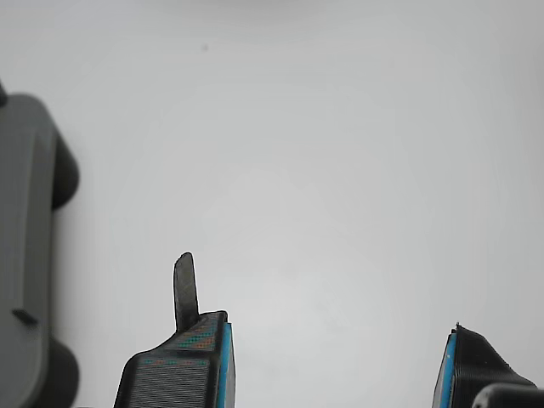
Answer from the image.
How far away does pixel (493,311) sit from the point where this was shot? 28.6 cm
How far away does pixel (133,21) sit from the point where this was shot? 37.3 cm
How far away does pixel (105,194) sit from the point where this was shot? 31.8 cm
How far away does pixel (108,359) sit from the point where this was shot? 27.9 cm
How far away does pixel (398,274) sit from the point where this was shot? 29.6 cm
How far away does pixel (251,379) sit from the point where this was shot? 27.4 cm
